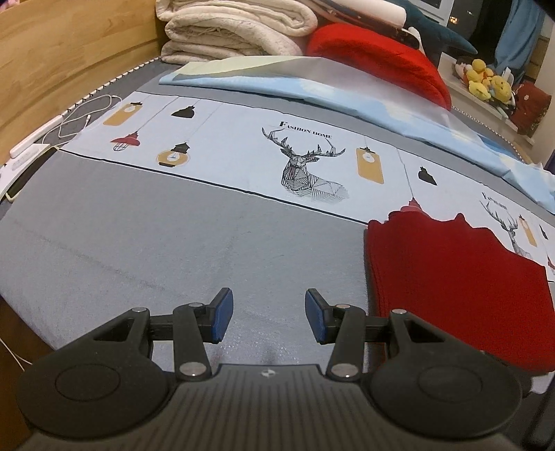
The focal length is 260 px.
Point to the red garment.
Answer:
(457,277)

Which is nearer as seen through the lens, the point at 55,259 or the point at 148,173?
the point at 55,259

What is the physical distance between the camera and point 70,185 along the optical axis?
1.226 ft

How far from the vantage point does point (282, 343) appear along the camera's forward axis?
27.3 centimetres

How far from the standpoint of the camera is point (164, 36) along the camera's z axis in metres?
0.799

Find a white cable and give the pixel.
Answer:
(86,115)

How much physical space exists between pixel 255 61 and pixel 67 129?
0.585 m

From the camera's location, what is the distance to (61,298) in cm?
25.4

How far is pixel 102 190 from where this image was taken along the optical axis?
37.8cm

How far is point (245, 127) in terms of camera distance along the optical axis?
1.808 ft

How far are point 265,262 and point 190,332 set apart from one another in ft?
0.860

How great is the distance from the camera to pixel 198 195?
39.9 cm

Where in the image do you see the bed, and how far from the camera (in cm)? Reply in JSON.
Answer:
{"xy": [138, 243], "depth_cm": 32.9}

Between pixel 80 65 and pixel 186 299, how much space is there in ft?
2.600

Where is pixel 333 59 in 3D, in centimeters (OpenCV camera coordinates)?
(20.6, -56.1, 69.6)

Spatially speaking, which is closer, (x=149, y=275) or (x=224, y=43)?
(x=149, y=275)

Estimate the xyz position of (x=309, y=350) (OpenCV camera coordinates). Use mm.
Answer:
(44, 136, 271)

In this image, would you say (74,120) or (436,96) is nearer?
(74,120)

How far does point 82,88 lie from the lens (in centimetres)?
56.1

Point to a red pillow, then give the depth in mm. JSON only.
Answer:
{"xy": [381, 66], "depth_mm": 668}

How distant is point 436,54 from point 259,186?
3.335 ft
